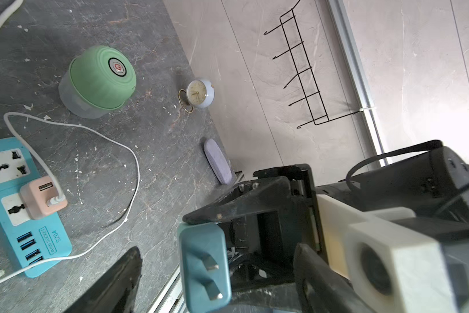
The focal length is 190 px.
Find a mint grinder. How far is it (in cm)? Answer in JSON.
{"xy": [98, 79], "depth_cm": 28.0}
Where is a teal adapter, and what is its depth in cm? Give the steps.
Pixel: (204, 268)
Opposite edges: (180, 270), (228, 264)
Size in pixels = √((228 - 180)² + (270 - 264)²) = 48 px
Physical size ≈ 3.0 cm
Depth = focal length · physical size / size in pixels = 190 · 3.0 / 48 = 11.9 cm
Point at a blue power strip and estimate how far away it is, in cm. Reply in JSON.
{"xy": [18, 207], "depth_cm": 22.8}
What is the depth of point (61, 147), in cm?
30.7
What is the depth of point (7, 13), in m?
0.293
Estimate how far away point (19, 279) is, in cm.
23.2
